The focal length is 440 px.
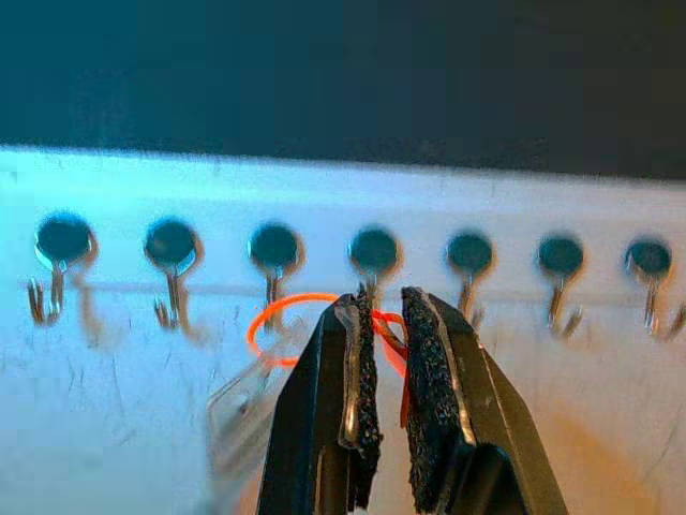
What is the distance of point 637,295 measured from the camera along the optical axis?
19.7 cm

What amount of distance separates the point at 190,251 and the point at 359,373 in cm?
12.5

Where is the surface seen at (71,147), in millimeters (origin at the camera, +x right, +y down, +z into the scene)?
(-116, -45, 184)

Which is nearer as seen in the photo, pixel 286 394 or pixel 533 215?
pixel 286 394

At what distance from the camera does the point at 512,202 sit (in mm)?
197

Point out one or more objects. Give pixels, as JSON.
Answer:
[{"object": "blurred pale key tag", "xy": [241, 401]}]

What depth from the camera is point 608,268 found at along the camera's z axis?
0.20m

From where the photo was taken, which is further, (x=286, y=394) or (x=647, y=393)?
(x=647, y=393)

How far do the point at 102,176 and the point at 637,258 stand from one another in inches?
9.44

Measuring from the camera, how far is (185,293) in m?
0.18

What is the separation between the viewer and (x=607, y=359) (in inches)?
7.73

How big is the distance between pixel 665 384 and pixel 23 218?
0.949ft

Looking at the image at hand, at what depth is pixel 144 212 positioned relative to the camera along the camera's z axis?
0.599 feet

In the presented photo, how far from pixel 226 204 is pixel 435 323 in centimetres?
12.5

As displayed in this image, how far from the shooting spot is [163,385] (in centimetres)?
18.1

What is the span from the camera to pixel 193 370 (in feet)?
0.59

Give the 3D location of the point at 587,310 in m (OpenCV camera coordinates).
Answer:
(0.110, 0.026, 0.195)
